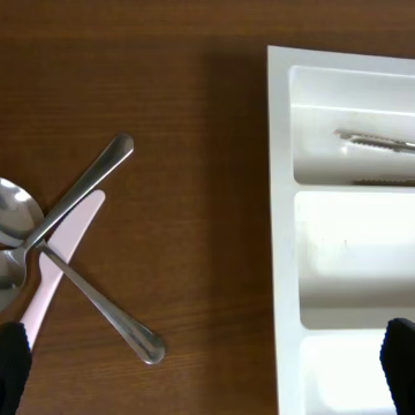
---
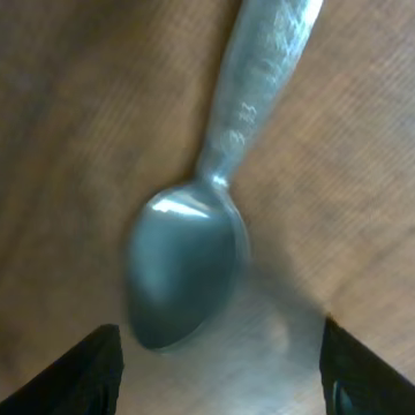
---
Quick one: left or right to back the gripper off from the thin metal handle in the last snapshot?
Left
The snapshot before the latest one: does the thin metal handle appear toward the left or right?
Left
